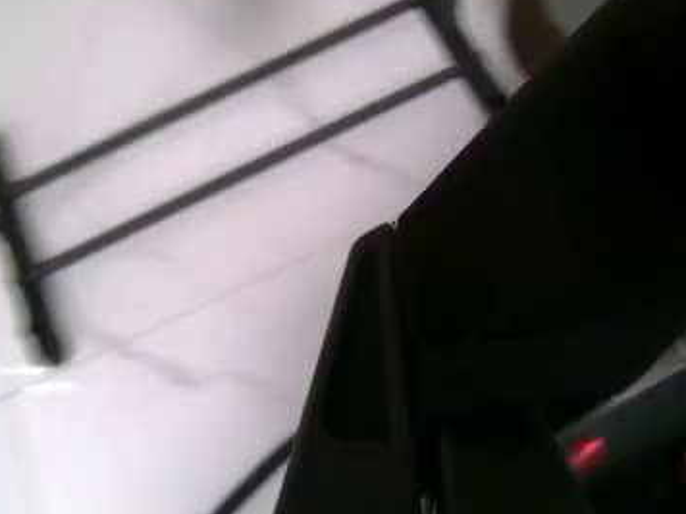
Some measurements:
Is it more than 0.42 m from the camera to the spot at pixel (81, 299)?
yes
